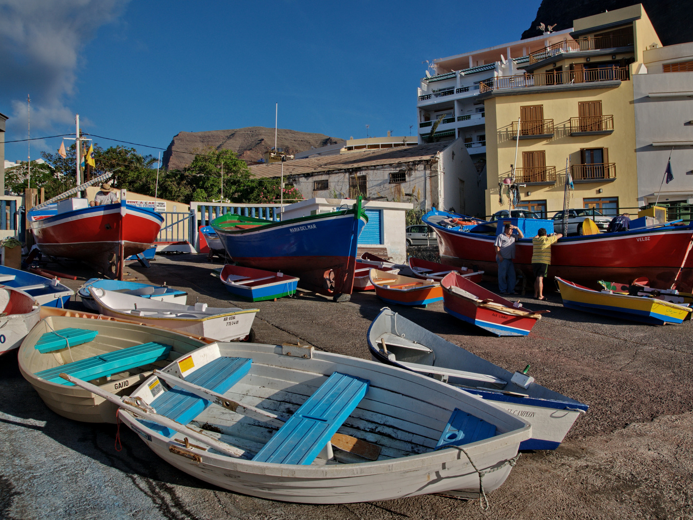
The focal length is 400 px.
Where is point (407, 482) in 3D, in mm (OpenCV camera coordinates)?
(332, 1208, 2146)

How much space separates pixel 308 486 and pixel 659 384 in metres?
4.41

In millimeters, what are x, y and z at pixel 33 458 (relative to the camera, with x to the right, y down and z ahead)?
(-2446, 1556, 3205)

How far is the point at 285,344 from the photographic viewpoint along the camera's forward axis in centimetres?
367

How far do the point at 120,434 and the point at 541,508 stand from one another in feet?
11.3

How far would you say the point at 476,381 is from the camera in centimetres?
357

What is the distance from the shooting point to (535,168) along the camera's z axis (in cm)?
2408

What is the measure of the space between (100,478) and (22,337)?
301 cm

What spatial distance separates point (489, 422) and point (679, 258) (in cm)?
864

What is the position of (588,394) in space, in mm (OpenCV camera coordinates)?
(2594, 1441, 4167)

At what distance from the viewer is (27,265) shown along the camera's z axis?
39.3ft

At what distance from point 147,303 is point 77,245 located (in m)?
5.59

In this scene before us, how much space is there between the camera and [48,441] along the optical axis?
347 centimetres

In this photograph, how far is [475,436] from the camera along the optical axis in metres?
2.36

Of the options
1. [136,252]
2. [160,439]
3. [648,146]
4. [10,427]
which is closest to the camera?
[160,439]

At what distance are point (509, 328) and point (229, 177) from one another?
24254mm

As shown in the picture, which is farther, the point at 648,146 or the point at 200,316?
the point at 648,146

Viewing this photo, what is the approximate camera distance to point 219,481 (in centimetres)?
253

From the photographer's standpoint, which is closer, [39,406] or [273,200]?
[39,406]

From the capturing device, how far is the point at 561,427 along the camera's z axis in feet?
9.36

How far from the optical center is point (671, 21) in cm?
4568

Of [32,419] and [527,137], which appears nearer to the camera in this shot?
[32,419]

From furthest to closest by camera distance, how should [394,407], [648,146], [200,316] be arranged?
1. [648,146]
2. [200,316]
3. [394,407]
